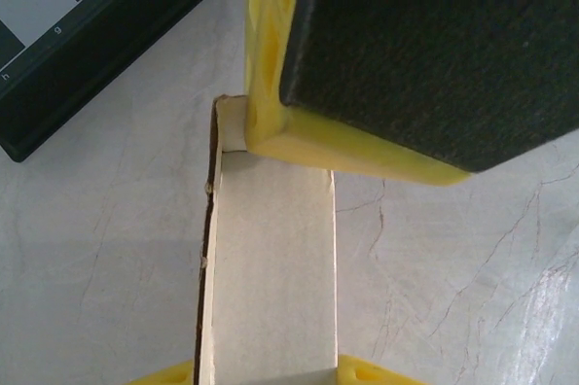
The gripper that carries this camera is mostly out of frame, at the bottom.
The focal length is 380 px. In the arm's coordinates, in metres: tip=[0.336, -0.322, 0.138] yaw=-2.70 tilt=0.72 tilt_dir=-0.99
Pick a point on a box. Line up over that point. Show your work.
Box: pixel (271, 252)
Spot straight below the gripper: (269, 379)
Gap right in the picture ≈ 0.003 m
Gap up in the picture ≈ 0.027 m
Picture right, in the arm's axes = (cos(yaw), sin(yaw)) = (cos(-2.70), sin(-2.70)) = (-0.904, -0.427)
Picture up, in the arm's axes = (-sin(yaw), cos(yaw)) = (0.427, -0.904)
Move = gap right · picture right + gap up · picture up = 0.003 · (-0.904, -0.427) + 0.027 · (0.427, -0.904) = (0.009, -0.026) m
New position = tip + move = (0.336, -0.322) + (0.009, -0.026) = (0.345, -0.348) m
Distance to move = √(0.009² + (-0.026)²) = 0.028 m
Lined up to begin with (within 0.02 m)? 0.028 ≥ 0.02, so no
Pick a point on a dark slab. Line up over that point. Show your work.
Dark slab: pixel (38, 58)
Spot straight below the gripper: (269, 379)
Gap right in the picture ≈ -0.137 m
Gap up in the picture ≈ 0.161 m
Picture right, in the arm's axes = (cos(yaw), sin(yaw)) = (cos(-2.70), sin(-2.70)) = (-0.904, -0.427)
Picture up, in the arm's axes = (-sin(yaw), cos(yaw)) = (0.427, -0.904)
Move = gap right · picture right + gap up · picture up = -0.137 · (-0.904, -0.427) + 0.161 · (0.427, -0.904) = (0.193, -0.087) m
New position = tip + move = (0.336, -0.322) + (0.193, -0.087) = (0.529, -0.409) m
Distance to move = √(0.193² + (-0.087)²) = 0.212 m
Lined up to begin with (within 0.02 m)? 0.212 ≥ 0.02, so no
